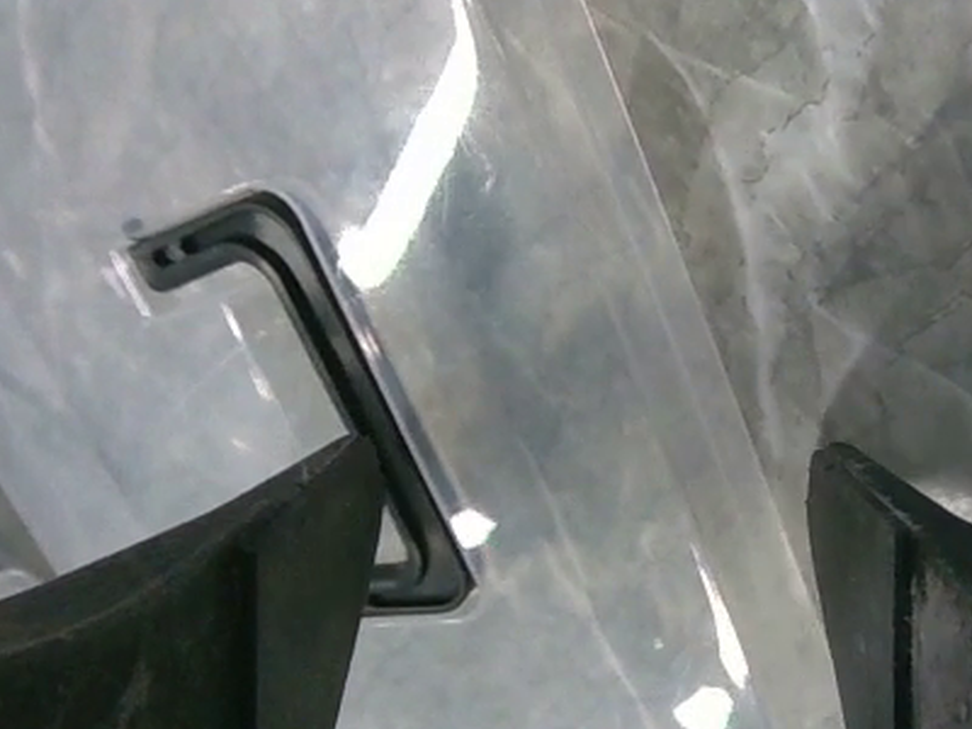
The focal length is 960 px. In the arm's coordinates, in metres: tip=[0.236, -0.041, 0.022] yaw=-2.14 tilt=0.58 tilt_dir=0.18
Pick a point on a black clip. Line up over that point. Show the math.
Black clip: pixel (258, 232)
Going straight down, the gripper lands at: (647, 406)
Error right in the picture ≈ -0.080 m
Error up in the picture ≈ 0.020 m
Picture right, in the arm's axes = (cos(yaw), sin(yaw)) = (cos(-2.14), sin(-2.14)) = (-0.539, -0.842)
Picture up, in the arm's axes = (-sin(yaw), cos(yaw)) = (0.842, -0.539)
Move = error right × picture right + error up × picture up = -0.080 × (-0.539, -0.842) + 0.020 × (0.842, -0.539) = (0.060, 0.057) m
Goal = tip + move = (0.236, -0.041) + (0.060, 0.057) = (0.296, 0.016) m
Distance to move = √(0.060² + 0.057²) = 0.083 m
Lined up before the move (within 0.02 m)? 0.083 ≥ 0.02, so no
